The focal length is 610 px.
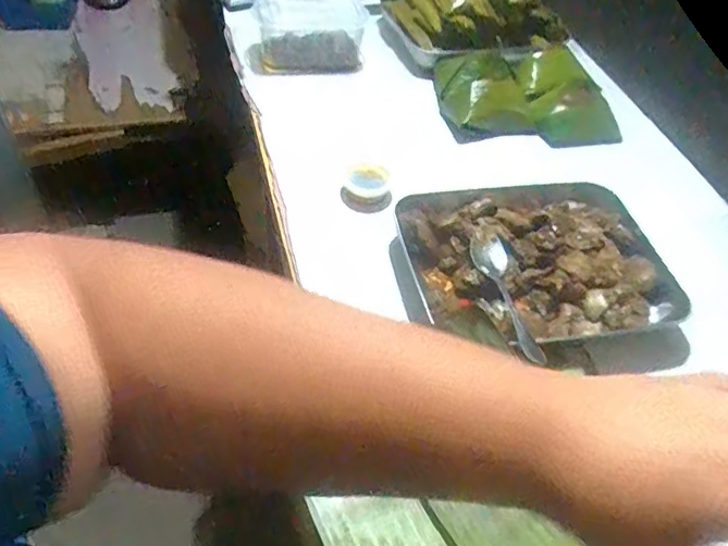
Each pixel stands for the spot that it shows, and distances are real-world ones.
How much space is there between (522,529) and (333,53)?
2.199ft

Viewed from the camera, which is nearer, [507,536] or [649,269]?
[507,536]

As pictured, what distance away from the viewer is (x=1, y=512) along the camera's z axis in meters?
0.240

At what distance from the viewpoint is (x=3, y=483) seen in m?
0.235

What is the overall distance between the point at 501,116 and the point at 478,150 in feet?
0.162

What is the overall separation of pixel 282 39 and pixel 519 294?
0.487 m

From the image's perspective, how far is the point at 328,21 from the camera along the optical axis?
0.838 metres

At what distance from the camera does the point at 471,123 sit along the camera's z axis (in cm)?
75.8

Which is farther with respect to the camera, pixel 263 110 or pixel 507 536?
pixel 263 110

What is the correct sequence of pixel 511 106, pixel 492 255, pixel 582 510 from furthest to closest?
1. pixel 511 106
2. pixel 492 255
3. pixel 582 510

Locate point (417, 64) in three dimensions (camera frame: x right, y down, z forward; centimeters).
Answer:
(7.4, -29.0, 85.3)

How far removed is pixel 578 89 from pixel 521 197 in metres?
0.220

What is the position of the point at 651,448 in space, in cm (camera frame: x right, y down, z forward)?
(12.1, 7.4, 25.8)

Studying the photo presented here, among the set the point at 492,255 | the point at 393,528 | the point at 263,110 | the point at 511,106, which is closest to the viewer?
the point at 393,528

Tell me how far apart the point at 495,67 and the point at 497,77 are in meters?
0.025

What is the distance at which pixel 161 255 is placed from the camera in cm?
28.0

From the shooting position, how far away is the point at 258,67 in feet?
2.880

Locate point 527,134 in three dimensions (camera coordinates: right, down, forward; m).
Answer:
(0.206, -0.175, 0.775)

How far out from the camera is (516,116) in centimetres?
77.2

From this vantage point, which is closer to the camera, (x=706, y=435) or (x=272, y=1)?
(x=706, y=435)

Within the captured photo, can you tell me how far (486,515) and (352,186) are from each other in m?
0.367

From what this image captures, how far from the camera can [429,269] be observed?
621mm

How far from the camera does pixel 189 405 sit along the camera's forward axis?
26.3cm
